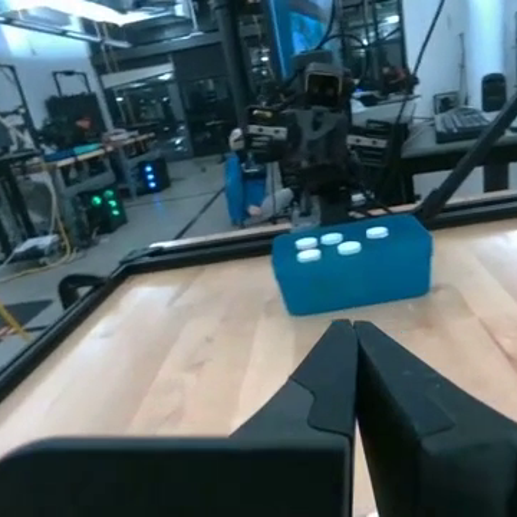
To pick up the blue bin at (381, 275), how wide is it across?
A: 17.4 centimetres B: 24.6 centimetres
A: 17.4 centimetres
